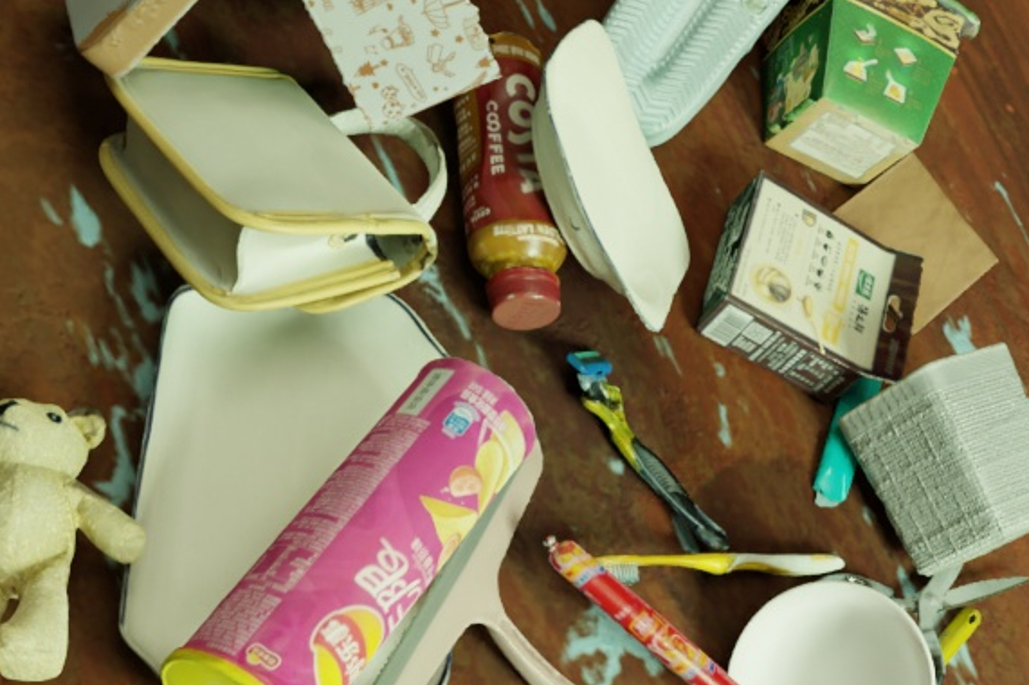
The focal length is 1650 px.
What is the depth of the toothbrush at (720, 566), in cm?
94.6
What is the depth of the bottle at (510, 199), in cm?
95.7
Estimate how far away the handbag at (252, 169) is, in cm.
85.6
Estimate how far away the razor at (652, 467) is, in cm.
95.7
